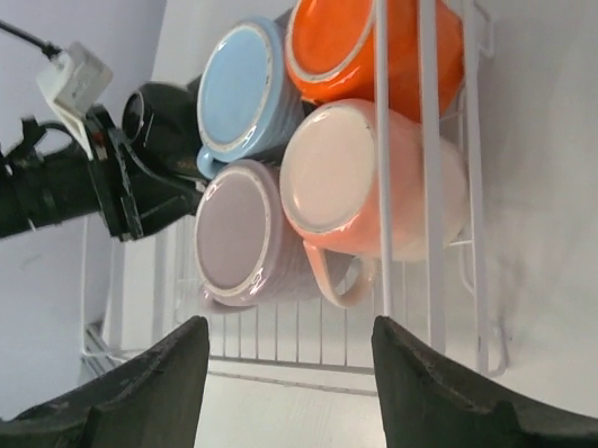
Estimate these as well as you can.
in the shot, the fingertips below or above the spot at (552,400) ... Above
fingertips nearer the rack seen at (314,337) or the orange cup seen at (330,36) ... The orange cup
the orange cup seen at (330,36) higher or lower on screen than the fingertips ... Higher
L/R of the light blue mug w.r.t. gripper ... Left
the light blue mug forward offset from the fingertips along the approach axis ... 19.2 cm
